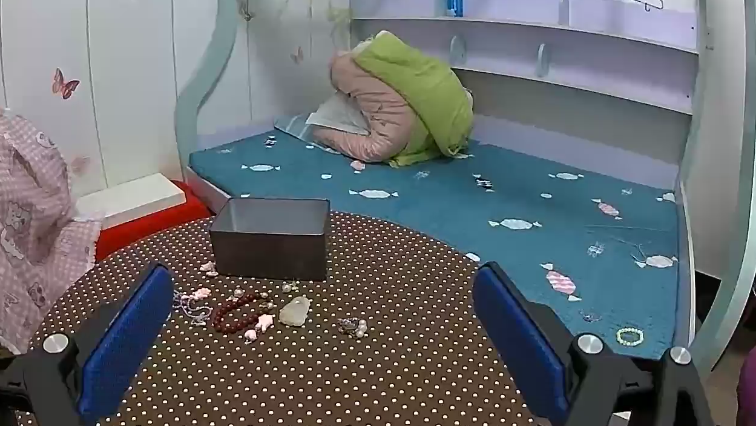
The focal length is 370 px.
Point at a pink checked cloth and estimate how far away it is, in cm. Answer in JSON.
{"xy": [8, 205], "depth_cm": 71.4}
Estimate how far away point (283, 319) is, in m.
0.374
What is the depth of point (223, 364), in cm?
31.7
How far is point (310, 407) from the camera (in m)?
0.270
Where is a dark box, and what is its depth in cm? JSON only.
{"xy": [260, 237], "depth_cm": 42.9}
